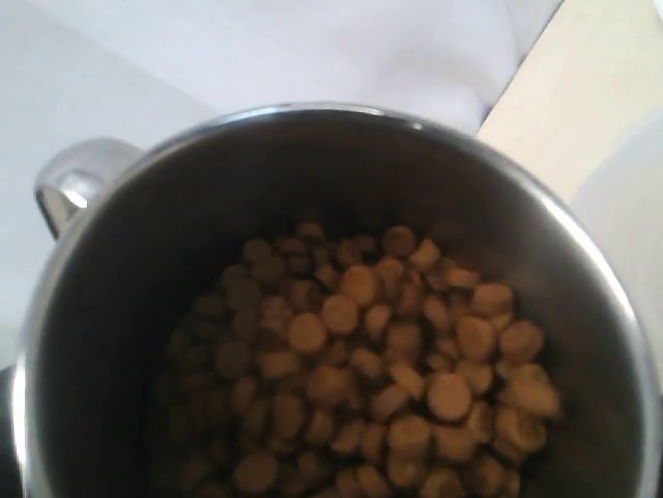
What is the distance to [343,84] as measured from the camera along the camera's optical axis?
1.162 ft

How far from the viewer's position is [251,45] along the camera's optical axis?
1.057 feet

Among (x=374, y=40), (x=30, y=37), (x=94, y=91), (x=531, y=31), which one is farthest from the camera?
(x=531, y=31)

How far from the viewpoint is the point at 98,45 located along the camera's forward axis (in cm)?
29.5

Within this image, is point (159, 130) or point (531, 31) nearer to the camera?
point (159, 130)

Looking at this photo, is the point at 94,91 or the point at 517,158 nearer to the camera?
the point at 94,91

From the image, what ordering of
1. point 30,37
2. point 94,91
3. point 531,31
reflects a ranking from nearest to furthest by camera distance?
point 30,37
point 94,91
point 531,31

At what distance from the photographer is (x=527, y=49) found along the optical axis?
39.0 cm

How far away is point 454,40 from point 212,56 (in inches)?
6.73

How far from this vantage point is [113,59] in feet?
0.985

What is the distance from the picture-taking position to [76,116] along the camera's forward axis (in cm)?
30.8

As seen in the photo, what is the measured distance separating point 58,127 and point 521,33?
32.4 centimetres

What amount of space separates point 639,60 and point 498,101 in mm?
97

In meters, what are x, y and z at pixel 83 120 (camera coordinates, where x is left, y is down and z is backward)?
(0.148, -0.063, -0.310)

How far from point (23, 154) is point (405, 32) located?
0.255 m

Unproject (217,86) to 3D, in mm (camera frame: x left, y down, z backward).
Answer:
(72, -89, -327)

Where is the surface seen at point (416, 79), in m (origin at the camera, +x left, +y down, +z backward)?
(-0.063, -0.106, -0.371)

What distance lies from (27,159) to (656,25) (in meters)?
0.402

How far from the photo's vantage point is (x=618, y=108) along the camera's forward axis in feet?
1.094

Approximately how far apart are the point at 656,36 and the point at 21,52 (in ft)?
1.252

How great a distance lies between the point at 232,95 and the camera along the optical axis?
33.2cm

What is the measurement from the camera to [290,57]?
33.4cm

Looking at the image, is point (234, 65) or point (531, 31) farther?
point (531, 31)
